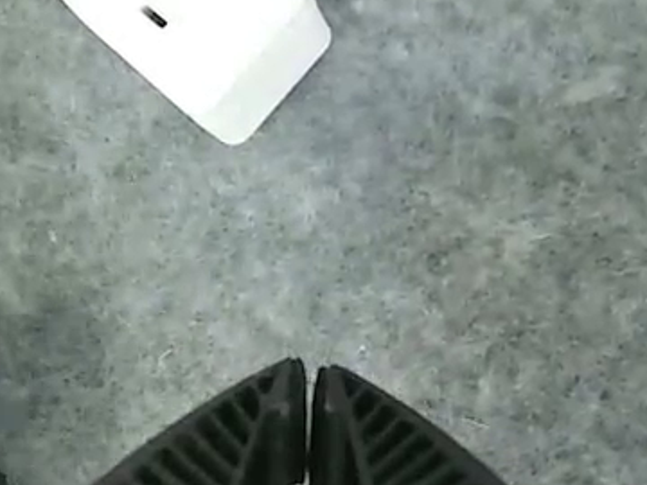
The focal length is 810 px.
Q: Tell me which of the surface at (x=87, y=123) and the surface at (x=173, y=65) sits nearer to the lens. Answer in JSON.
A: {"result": "surface at (x=173, y=65)"}
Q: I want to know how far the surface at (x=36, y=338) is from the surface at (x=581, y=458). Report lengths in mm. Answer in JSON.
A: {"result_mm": 116}
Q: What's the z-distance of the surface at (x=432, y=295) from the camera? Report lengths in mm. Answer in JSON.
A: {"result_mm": 169}
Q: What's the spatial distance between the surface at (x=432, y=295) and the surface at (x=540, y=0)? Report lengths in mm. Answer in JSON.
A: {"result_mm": 65}
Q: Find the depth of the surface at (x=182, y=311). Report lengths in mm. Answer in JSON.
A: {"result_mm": 171}
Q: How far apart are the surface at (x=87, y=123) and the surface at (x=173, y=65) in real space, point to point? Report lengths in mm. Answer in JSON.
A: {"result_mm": 37}
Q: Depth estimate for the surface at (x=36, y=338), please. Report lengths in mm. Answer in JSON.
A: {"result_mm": 173}
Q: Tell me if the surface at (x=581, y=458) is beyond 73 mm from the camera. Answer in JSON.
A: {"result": true}
